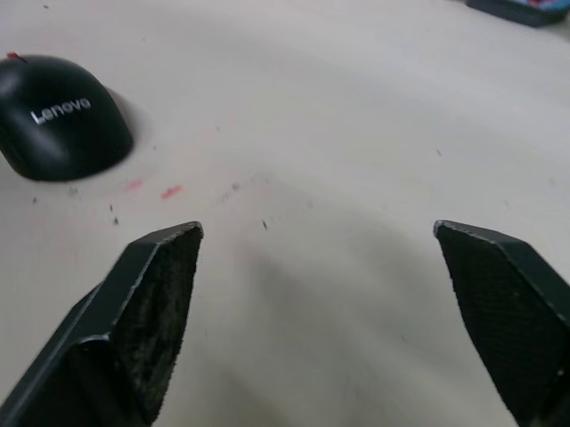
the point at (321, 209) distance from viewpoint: 17.3 centimetres.
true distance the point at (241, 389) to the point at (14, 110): 17.1 centimetres.
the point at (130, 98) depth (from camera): 23.6 centimetres.
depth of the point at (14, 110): 17.1 centimetres.
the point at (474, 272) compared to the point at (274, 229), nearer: The point at (474, 272).
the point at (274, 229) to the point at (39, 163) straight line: 12.1 centimetres.
